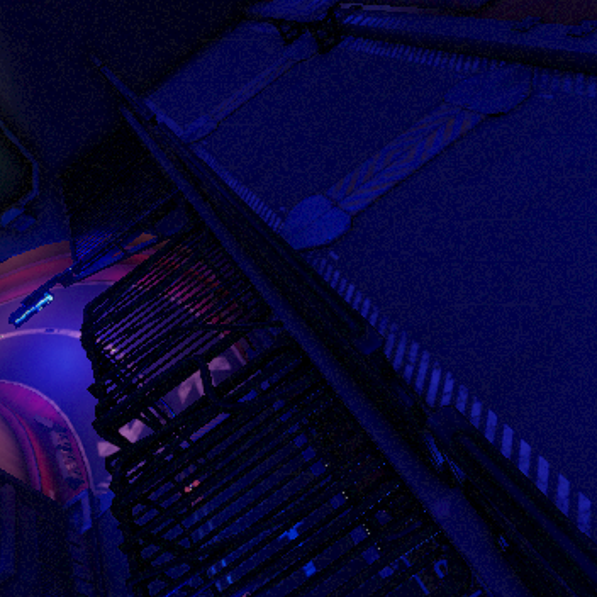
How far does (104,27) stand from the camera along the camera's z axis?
13.4 metres

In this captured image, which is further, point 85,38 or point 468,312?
point 85,38

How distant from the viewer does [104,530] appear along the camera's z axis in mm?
22668

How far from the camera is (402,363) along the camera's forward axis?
4.02 meters

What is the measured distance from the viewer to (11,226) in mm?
13457

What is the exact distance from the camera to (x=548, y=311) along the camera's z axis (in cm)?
375

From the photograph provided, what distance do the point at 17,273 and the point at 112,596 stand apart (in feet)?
118

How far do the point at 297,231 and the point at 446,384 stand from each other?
9.36 ft

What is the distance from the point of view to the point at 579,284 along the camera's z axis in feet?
12.5

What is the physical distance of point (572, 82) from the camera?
18.3 ft

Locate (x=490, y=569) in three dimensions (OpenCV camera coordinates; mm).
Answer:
(971, 1366, 2557)

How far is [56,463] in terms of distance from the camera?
27.6 m

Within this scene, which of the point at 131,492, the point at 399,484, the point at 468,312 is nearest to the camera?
the point at 399,484

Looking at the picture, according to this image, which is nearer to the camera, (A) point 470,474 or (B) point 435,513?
(A) point 470,474

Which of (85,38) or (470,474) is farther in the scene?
(85,38)

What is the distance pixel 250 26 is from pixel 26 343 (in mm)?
34540

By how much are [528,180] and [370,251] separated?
4.70ft

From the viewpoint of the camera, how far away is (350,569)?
53.5 feet

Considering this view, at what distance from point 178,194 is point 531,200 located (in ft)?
17.2

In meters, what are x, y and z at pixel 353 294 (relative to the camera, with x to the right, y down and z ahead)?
(0.48, 0.00, 4.87)

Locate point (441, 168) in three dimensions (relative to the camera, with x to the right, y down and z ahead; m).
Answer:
(1.40, -1.21, 5.61)

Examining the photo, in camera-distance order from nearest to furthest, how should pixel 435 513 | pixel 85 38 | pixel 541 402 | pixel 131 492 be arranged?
pixel 435 513 < pixel 541 402 < pixel 131 492 < pixel 85 38

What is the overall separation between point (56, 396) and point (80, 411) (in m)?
3.50
